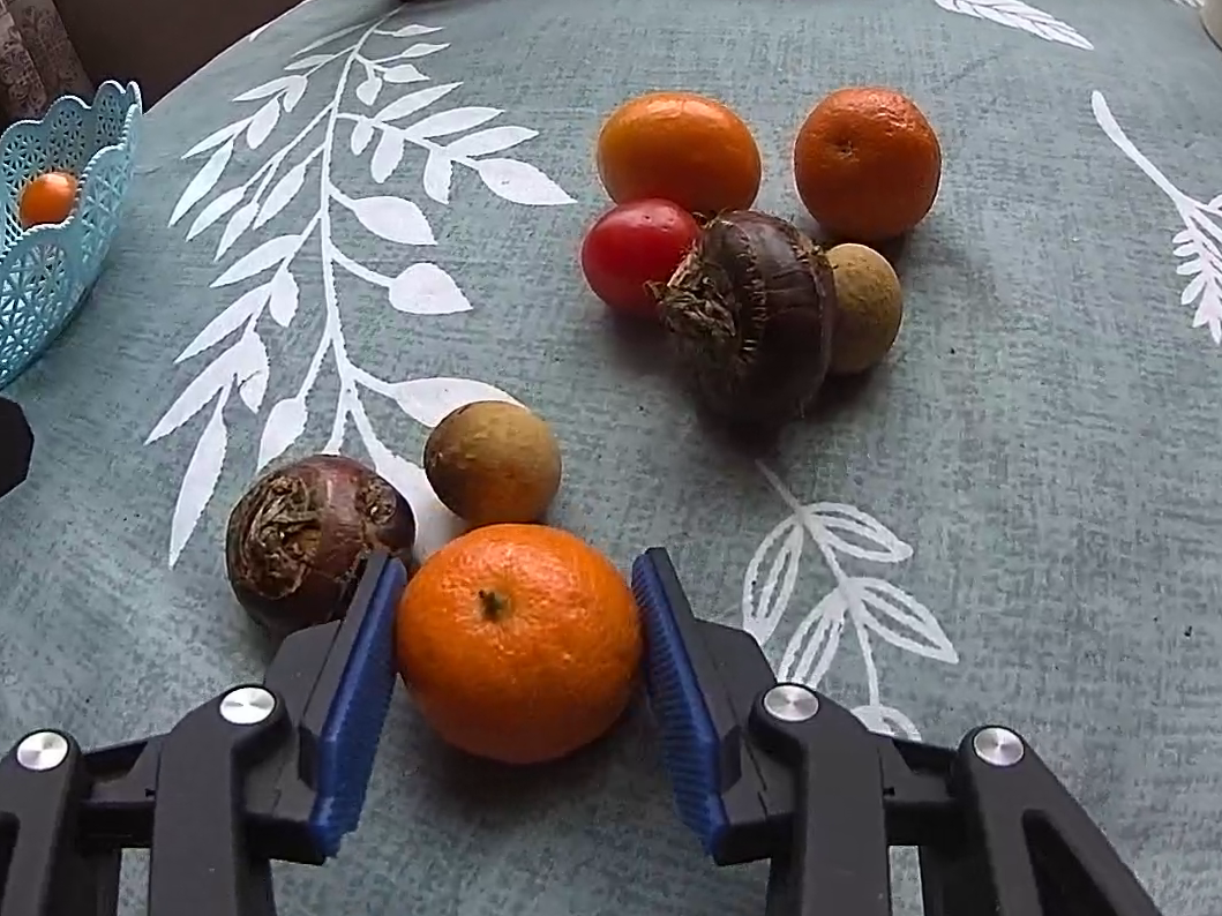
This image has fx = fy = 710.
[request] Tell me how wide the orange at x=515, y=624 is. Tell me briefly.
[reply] About 37 mm across.
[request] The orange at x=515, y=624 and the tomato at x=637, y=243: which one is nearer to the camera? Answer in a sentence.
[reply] That's the orange.
